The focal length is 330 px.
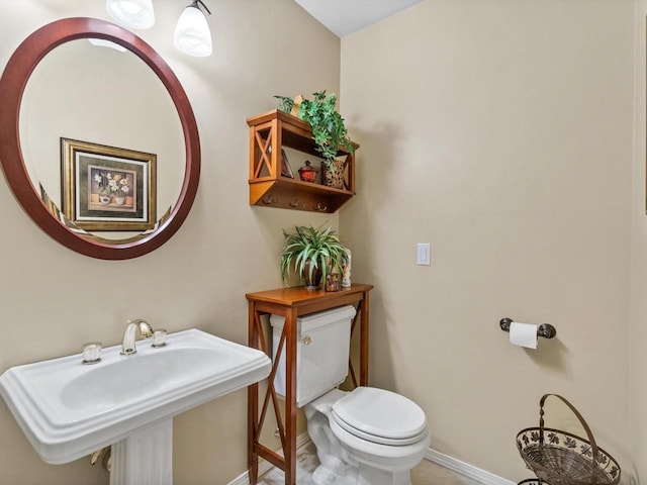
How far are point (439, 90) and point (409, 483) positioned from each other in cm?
200

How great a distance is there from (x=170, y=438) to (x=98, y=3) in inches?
56.9

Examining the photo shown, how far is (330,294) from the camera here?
1679mm

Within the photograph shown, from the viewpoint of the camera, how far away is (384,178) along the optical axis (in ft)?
6.59

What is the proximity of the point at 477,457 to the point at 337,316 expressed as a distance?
101cm

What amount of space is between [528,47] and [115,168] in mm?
1857

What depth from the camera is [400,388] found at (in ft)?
6.44

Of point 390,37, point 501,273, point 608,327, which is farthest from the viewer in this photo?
point 390,37

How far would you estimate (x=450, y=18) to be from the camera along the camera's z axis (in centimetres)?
177

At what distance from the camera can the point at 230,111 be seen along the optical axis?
1558mm

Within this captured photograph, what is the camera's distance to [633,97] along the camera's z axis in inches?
52.0

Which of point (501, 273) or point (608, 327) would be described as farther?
point (501, 273)

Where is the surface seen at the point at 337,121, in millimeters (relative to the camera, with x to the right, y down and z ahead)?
(70, -616, 1682)

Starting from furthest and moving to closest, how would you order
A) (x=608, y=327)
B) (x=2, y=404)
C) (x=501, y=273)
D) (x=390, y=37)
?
(x=390, y=37) > (x=501, y=273) > (x=608, y=327) > (x=2, y=404)

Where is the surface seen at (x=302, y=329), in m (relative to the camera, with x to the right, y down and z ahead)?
(-0.10, 0.41, 1.56)

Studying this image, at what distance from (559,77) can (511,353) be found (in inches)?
50.8

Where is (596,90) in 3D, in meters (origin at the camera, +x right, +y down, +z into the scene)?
(1.15, -0.64, 1.39)

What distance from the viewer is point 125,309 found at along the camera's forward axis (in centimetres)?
120

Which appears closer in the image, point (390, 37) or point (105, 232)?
point (105, 232)

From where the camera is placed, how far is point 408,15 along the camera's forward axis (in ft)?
6.28

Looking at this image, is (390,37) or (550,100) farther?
(390,37)

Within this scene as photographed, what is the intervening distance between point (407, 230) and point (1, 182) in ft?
5.65

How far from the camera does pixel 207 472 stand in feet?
4.84
